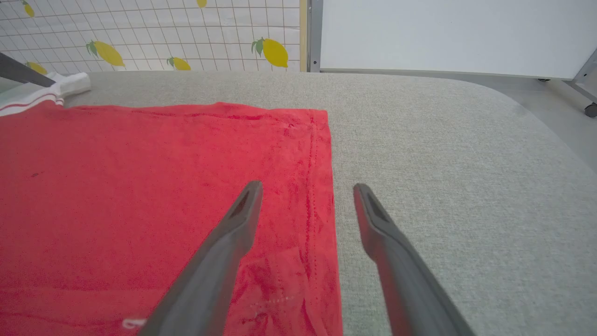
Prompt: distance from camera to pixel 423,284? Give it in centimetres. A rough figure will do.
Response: 6 cm

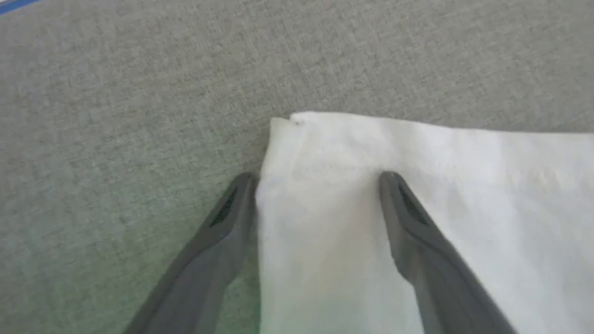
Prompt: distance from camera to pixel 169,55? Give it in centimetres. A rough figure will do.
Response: 11 cm

